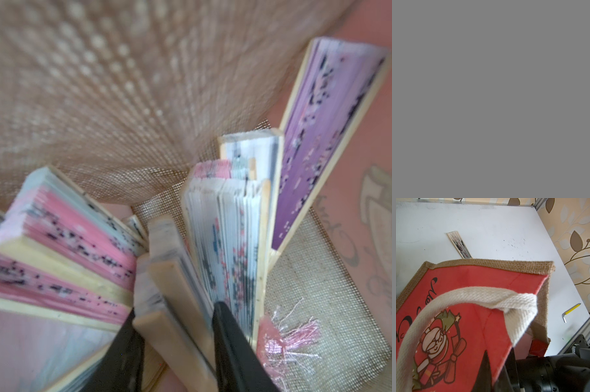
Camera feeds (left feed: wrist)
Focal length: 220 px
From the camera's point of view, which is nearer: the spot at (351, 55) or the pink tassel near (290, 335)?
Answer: The spot at (351, 55)
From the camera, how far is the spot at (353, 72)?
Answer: 0.079 m
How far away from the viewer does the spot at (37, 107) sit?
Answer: 0.047 m
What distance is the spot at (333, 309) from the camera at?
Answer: 0.205 m
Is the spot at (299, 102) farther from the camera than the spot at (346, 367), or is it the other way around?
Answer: The spot at (346, 367)
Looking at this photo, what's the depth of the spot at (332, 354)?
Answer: 0.198 m
